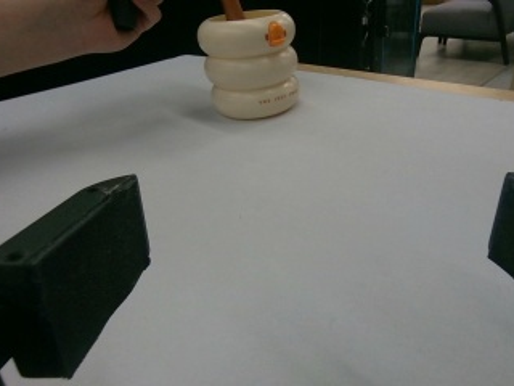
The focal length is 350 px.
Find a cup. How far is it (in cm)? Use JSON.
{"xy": [252, 60], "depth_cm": 34.9}
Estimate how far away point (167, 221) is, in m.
0.242
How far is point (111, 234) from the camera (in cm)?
7.4
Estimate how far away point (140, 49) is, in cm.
81.6
